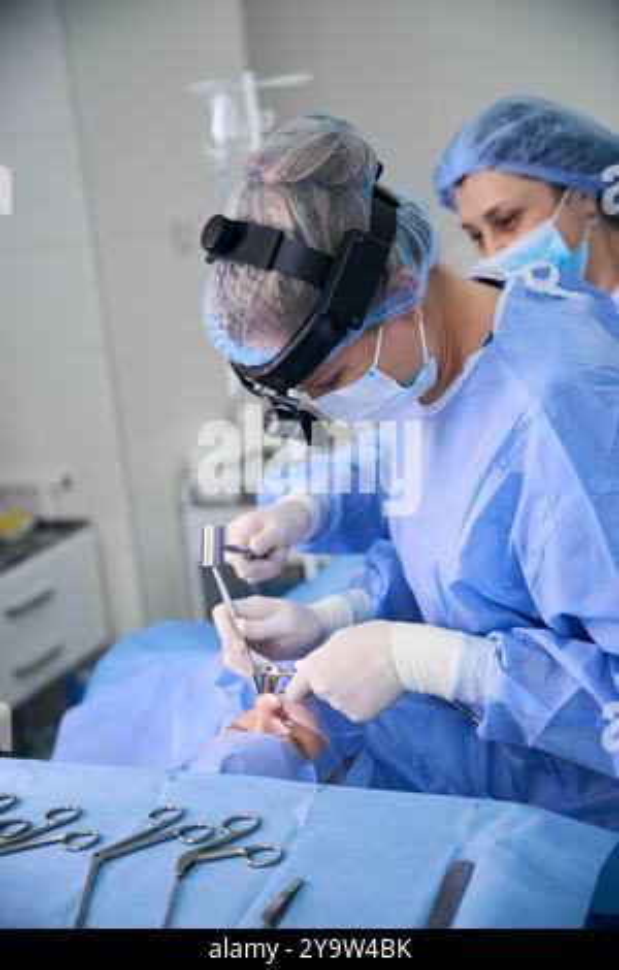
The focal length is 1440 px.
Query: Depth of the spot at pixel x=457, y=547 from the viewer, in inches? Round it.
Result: Estimated at 53 in.
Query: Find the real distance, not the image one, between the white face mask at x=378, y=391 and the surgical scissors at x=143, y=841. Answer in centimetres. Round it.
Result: I get 46 cm.
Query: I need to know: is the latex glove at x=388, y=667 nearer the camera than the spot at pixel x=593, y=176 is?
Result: Yep.
